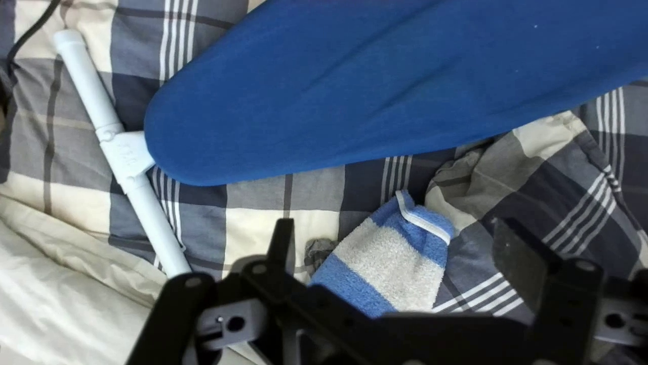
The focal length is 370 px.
The blue ironing board @ x=379, y=86 has a depth from the camera of 44.6 cm.
The distance from the spot at pixel x=561, y=280 to the blue ironing board @ x=379, y=86 is 37.0 cm.
As the crow flies, the spot at pixel x=275, y=234 to the spot at pixel x=186, y=344 is 6.0 cm.
The spot at pixel x=275, y=234 appears at a camera distance of 14.0 cm.
The spot at pixel x=186, y=344 lies at roughly 8.4 cm from the camera.
In camera coordinates, the spot at pixel x=561, y=280 has a depth of 10.6 cm.
From the viewpoint of this photo, the spot at pixel x=540, y=338 is 7.8 cm away.
In camera coordinates, the spot at pixel x=32, y=305 has a depth of 41.4 cm.
